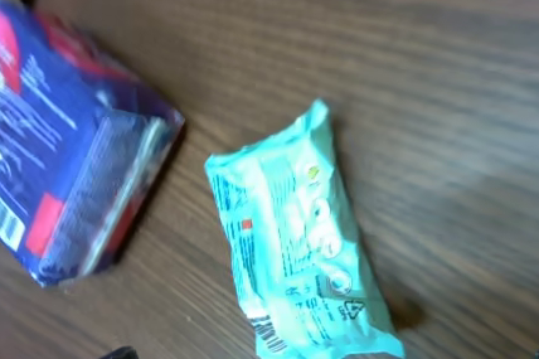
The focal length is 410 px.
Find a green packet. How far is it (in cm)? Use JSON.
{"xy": [312, 305], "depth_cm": 18.9}
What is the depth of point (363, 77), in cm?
20.8
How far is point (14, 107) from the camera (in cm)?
21.8
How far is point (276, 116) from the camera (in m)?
0.227
